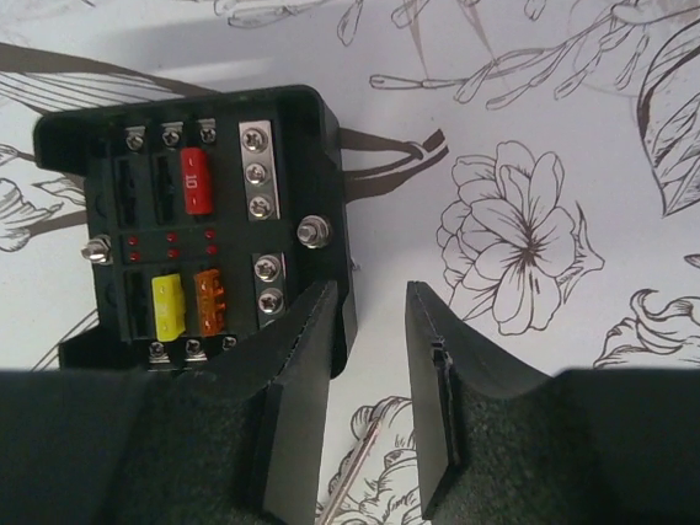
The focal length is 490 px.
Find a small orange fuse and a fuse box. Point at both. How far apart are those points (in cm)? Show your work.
Small orange fuse: pixel (210, 306), depth ~ 14.1 cm
Fuse box: pixel (214, 193), depth ~ 14.7 cm
Gap across the image ~ 3.4 cm
Depth gap = 14.7 - 14.1 = 0.6 cm
Total distance = sqrt(gap across the image**2 + depth gap**2) = sqrt(3.4**2 + 0.6**2) = 3.5 cm
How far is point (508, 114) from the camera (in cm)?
16.3
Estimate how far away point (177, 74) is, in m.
0.170
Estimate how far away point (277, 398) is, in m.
0.063
